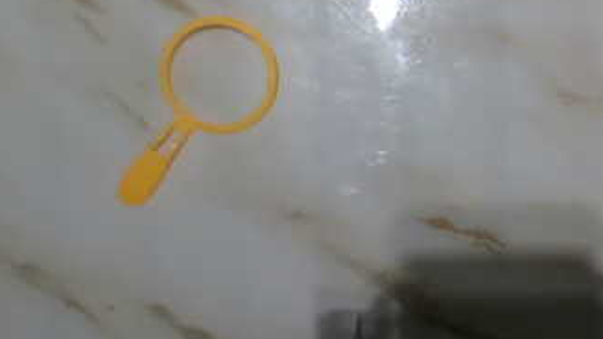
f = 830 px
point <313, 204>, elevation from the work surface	0.000 metres
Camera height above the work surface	0.427 metres
